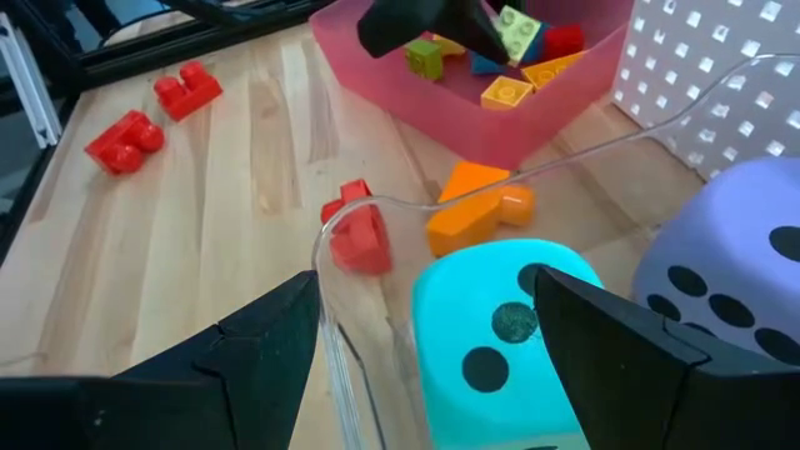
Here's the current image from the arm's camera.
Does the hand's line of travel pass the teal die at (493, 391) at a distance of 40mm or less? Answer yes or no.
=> No.
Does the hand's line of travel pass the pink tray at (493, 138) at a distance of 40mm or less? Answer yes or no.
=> No.
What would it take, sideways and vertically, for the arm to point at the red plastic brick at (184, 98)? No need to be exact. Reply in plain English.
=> In the plane at right angles to the fingers, the tool must move to align with the red plastic brick at (184, 98) by 248mm left and 27mm up.
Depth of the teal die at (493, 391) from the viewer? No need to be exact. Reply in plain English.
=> Relative to the camera, the teal die at (493, 391) sits at a depth of 148mm.
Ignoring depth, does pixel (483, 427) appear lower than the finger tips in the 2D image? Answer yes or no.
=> Yes.
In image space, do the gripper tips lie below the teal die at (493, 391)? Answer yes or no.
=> No.
